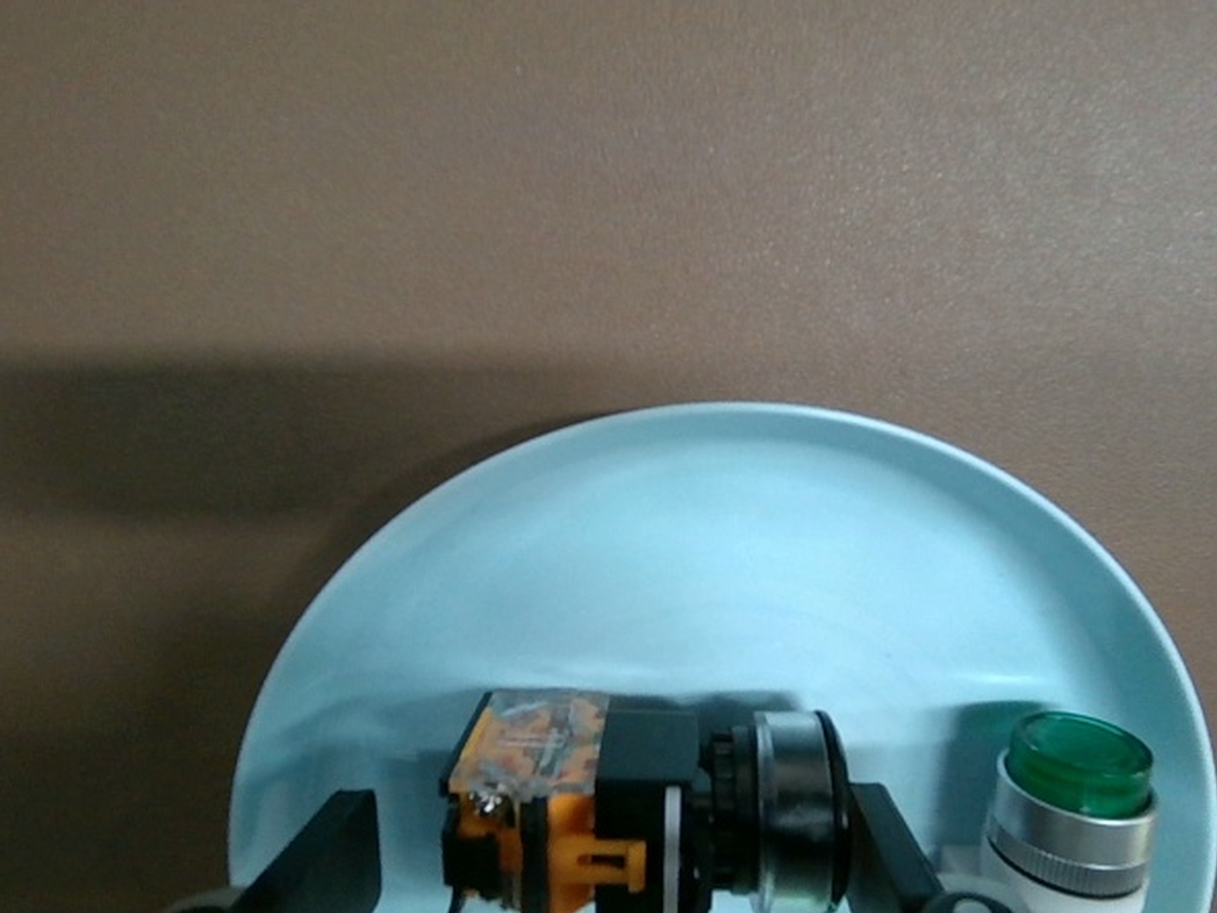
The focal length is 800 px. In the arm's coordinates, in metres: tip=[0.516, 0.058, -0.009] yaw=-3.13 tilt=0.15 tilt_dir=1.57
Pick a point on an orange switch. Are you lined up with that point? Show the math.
Orange switch: at (637, 825)
Spot straight below the gripper: (615, 804)
Gap right in the picture ≈ 0.006 m
Gap up in the picture ≈ 0.020 m (measured in the arm's xy plane; from this camera angle, the point appears below the landing spot)
Picture right, in the arm's axes = (cos(yaw), sin(yaw)) = (cos(-3.13), sin(-3.13)) = (-1.000, -0.012)
Picture up, in the arm's axes = (-sin(yaw), cos(yaw)) = (0.012, -1.000)
Move = gap right × picture right + gap up × picture up = 0.006 × (-1.000, -0.012) + 0.020 × (0.012, -1.000) = (-0.006, -0.020) m
Target = tip + move = (0.516, 0.058) + (-0.006, -0.020) = (0.510, 0.038) m
Distance to move = √((-0.006)² + (-0.020)²) = 0.021 m
Lined up (within 0.02 m)? 0.021 ≥ 0.02, so no
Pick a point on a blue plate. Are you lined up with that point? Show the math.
Blue plate: at (680, 516)
Spot straight below the gripper: (615, 804)
Gap right in the picture ≈ 0.015 m
Gap up in the picture ≈ 0.062 m
Picture right, in the arm's axes = (cos(yaw), sin(yaw)) = (cos(-3.13), sin(-3.13)) = (-1.000, -0.012)
Picture up, in the arm's axes = (-sin(yaw), cos(yaw)) = (0.012, -1.000)
Move = gap right × picture right + gap up × picture up = 0.015 × (-1.000, -0.012) + 0.062 × (0.012, -1.000) = (-0.014, -0.062) m
Target = tip + move = (0.516, 0.058) + (-0.014, -0.062) = (0.502, -0.004) m
Distance to move = √((-0.014)² + (-0.062)²) = 0.064 m
Lined up (within 0.02 m)? 0.064 ≥ 0.02, so no
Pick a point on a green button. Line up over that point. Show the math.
Green button: at (1069, 813)
Spot straight below the gripper: (615, 804)
Gap right in the picture ≈ 0.082 m
Gap up in the picture ≈ 0.012 m
Picture right, in the arm's axes = (cos(yaw), sin(yaw)) = (cos(-3.13), sin(-3.13)) = (-1.000, -0.012)
Picture up, in the arm's axes = (-sin(yaw), cos(yaw)) = (0.012, -1.000)
Move = gap right × picture right + gap up × picture up = 0.082 × (-1.000, -0.012) + 0.012 × (0.012, -1.000) = (-0.082, -0.013) m
Target = tip + move = (0.516, 0.058) + (-0.082, -0.013) = (0.434, 0.045) m
Distance to move = √((-0.082)² + (-0.013)²) = 0.083 m
Lined up before moving (within 0.02 m)? 0.083 ≥ 0.02, so no
